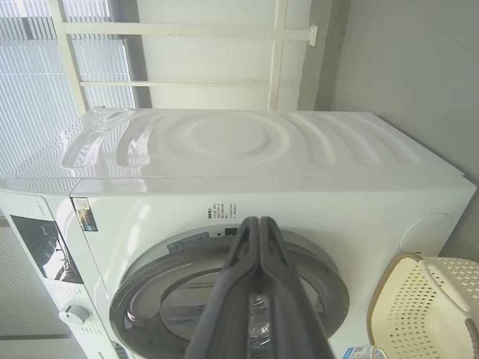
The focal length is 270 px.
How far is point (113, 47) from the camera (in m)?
1.214
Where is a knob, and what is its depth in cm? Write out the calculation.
Pixel: (73, 314)
Opposite edges: (61, 308), (85, 321)
Span in the image = √((85 − 61)² + (321 − 308)²) = 27 px
Actual span ≈ 5.9 cm
Depth = focal length × actual span / span in the image = 270 × 5.9 / 27 = 59.0 cm
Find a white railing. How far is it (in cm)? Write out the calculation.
Pixel: (275, 33)
Opposite edges: (59, 48), (282, 48)
Span in the image = 282 − 59 = 223 px
Actual span ≈ 94.2 cm
Depth = focal length × actual span / span in the image = 270 × 94.2 / 223 = 114.1 cm
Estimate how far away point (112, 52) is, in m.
1.223
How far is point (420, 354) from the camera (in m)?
0.607
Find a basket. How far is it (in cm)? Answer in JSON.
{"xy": [452, 326], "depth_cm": 57.6}
